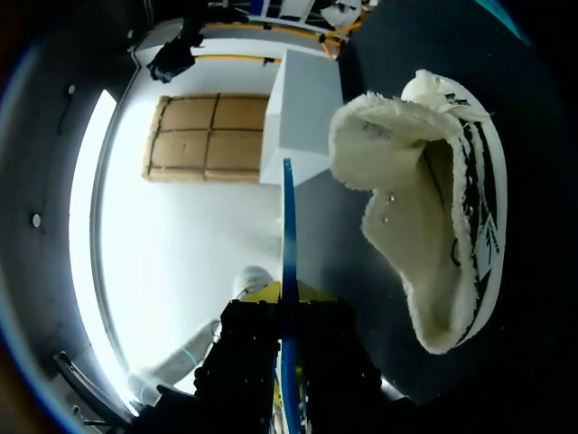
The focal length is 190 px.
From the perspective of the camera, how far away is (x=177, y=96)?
129.8cm

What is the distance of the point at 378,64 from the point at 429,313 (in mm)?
371

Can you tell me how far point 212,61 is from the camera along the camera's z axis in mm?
1381

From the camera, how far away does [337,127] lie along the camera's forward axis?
0.11 m

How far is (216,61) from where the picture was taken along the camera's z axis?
1.39 meters

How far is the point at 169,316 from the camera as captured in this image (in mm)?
1295

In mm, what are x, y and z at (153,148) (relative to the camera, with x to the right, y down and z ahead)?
(-1145, -555, 1244)

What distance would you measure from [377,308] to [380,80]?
1.208 feet

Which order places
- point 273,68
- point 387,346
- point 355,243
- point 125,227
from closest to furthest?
1. point 387,346
2. point 355,243
3. point 125,227
4. point 273,68

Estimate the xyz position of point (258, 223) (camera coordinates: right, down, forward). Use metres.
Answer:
(-0.245, 0.071, 1.524)

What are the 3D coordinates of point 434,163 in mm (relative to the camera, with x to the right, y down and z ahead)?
(153, -54, 153)

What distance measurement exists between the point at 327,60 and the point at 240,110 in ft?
4.07

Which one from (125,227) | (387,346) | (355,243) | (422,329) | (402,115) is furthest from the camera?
(125,227)

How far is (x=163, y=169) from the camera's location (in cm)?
126.4

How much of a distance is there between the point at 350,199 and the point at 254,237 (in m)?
1.25

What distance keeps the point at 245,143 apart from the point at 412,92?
1426 millimetres

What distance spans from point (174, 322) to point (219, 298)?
54.0 centimetres

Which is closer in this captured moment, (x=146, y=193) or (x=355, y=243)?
(x=355, y=243)

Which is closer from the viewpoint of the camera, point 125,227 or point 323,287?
point 323,287

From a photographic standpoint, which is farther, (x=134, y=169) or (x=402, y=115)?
(x=134, y=169)

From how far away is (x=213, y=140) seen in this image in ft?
4.43

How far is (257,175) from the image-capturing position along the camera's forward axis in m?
1.41

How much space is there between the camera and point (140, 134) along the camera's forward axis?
131.2 centimetres
